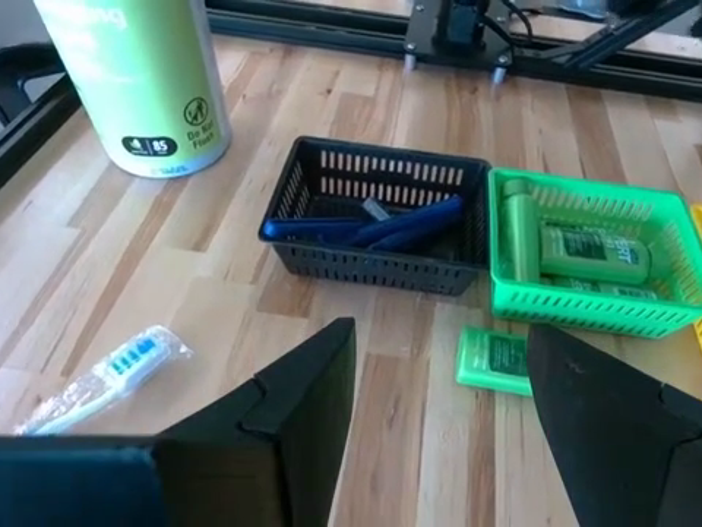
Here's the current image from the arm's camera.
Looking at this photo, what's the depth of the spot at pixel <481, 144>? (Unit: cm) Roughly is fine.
48 cm
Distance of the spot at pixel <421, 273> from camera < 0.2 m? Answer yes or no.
no
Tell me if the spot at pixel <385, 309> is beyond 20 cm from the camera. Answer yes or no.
yes
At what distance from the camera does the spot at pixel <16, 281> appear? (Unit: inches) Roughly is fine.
14 in
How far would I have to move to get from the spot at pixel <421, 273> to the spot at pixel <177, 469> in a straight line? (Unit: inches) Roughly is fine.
12 in
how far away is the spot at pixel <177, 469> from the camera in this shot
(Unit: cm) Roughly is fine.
4 cm
